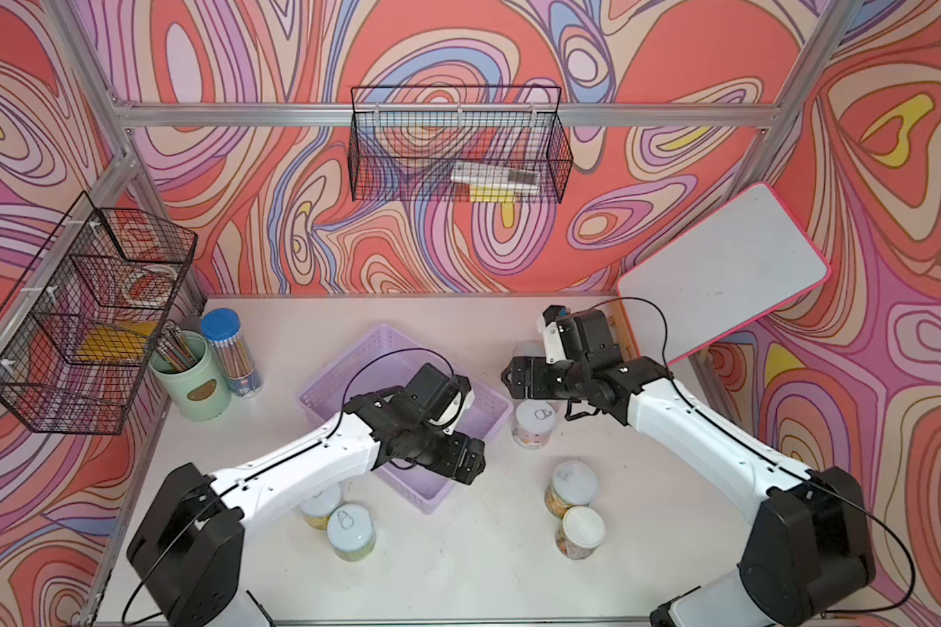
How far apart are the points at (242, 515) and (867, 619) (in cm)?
91.6
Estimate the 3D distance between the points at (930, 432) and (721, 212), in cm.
53.8
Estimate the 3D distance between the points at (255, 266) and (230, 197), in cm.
18.9
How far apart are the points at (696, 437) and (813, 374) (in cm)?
50.8
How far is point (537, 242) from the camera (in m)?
1.16
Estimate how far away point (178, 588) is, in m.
0.44
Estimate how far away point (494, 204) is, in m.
1.08
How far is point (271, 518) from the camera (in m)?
0.48
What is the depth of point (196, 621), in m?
0.45
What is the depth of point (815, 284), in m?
0.83
